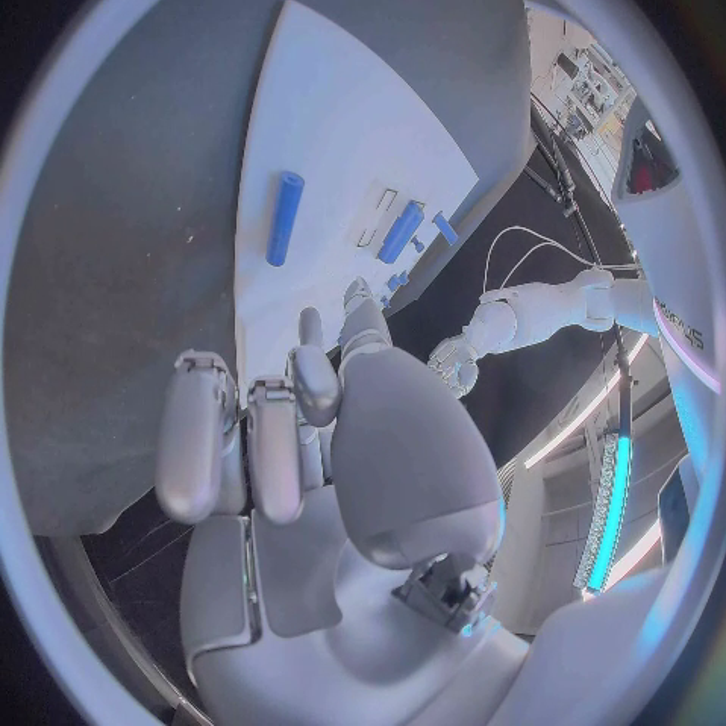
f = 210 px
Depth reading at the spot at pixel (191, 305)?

0.111 metres

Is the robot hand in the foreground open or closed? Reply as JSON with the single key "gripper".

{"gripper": "open"}

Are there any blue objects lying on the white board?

Yes, there are blue objects on the white board.

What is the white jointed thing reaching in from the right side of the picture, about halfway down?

It is a robot arm with a hand at its end.

